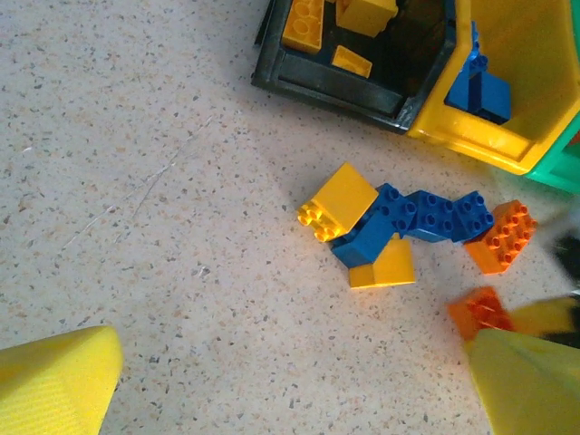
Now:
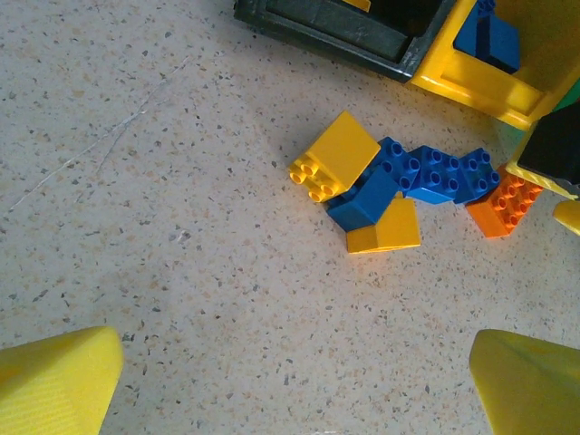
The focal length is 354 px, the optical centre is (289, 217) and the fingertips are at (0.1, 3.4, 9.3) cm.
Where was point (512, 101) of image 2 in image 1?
[503, 149]
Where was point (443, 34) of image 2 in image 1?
[435, 93]
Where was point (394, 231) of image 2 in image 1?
[390, 268]
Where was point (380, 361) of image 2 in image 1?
[379, 389]
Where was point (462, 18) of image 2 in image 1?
[452, 78]
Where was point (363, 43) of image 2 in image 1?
[363, 103]
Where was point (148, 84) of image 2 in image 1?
[177, 141]
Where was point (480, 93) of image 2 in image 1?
[473, 143]
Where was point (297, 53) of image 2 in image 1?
[306, 108]
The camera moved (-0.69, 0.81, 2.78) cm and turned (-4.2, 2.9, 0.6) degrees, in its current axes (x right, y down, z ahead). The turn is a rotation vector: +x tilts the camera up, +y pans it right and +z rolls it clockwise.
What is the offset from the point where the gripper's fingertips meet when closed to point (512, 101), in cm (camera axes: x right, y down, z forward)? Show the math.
Same point in image 1: (503, 149)
Lens distortion: small
With the camera's turn undone = (503, 149) rotated by (4.2, -2.9, -0.6) degrees = (482, 122)
Parallax in x = 482 - 512 = -30 px
Pixels from centre = 482 - 289 = 193 px
Depth = (focal length · move right - pixels from centre · move ahead) / parallax = (354 · (-0.69) - 193 · 2.78) / (-30) = (-244.26 - 536.54) / (-30) = -780.8 / (-30) = 26.0 cm
Right of the camera ≈ 16.6 cm
Down from the camera ≈ -8.6 cm
From the fingertips = (right, down, depth) - fingertips = (16.6, -8.6, 26.0) - (0.1, 3.4, 9.3) = (16.5, -12.0, 16.7) cm
Between the fingers? no
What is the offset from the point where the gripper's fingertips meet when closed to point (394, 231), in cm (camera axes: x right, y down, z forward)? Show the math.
Same point in image 1: (390, 268)
Lens distortion: small
With the camera's turn undone = (390, 268) rotated by (4.2, -2.9, -0.6) degrees = (371, 240)
Parallax in x = 371 - 394 = -23 px
Pixels from centre = 371 - 289 = 82 px
Depth = (focal length · move right - pixels from centre · move ahead) / parallax = (354 · (-0.69) - 82 · 2.78) / (-23) = (-244.26 - 227.96) / (-23) = -472.22 / (-23) = 20.5 cm
Right of the camera = (x - centre x) · depth / focal length = (394 - 289) · 20.5 / 354 = 6.1 cm
Down from the camera = (y - centre y) · depth / focal length = (231 - 217) · 20.5 / 354 = 0.8 cm
From the fingertips = (right, down, depth) - fingertips = (6.1, 0.8, 20.5) - (0.1, 3.4, 9.3) = (6.0, -2.6, 11.2) cm
Between the fingers? no
